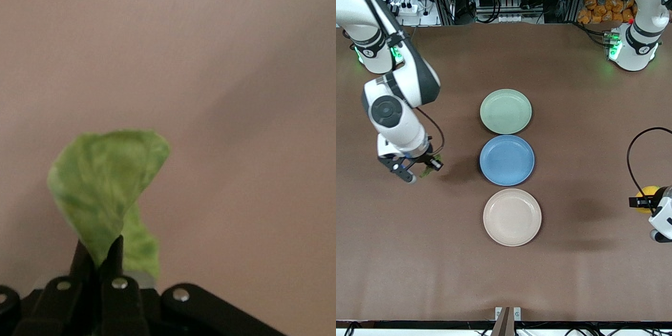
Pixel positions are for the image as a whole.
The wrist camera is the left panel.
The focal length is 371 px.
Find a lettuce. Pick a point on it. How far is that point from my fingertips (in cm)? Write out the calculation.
Where the fingertips would meet: at (100, 252), depth ≈ 16.4 cm
Lettuce: at (105, 193), depth ≈ 16.5 cm
Ahead = object depth - fingertip depth = 16.5 - 16.4 = 0.1 cm
Right of the fingertips ≈ 0.2 cm
Down from the fingertips ≈ -2.6 cm
Straight-line distance = sqrt(ahead^2 + right^2 + down^2) = sqrt(0.1^2 + 0.2^2 + (-2.6)^2) = 2.6 cm
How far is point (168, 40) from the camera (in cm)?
27.3
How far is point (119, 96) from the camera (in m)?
0.279
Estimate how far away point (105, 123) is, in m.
0.282
